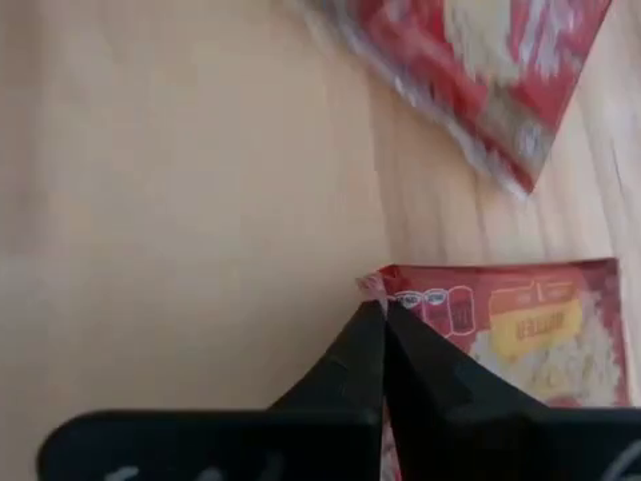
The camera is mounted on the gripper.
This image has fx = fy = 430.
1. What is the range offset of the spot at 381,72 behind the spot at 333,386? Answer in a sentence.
The distance from the camera to the spot at 381,72 minus the distance to the spot at 333,386 comes out to 11.0 centimeters.
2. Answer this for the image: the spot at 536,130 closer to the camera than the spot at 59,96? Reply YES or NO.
NO.
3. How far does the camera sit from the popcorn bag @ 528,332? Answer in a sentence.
The popcorn bag @ 528,332 is at a depth of 17.3 centimeters.
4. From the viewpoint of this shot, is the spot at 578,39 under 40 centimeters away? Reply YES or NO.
YES.
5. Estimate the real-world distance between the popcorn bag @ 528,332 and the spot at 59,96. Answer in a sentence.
From the popcorn bag @ 528,332 to the spot at 59,96 it is 18.3 centimeters.
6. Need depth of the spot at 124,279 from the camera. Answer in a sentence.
The spot at 124,279 has a depth from the camera of 12.2 centimeters.
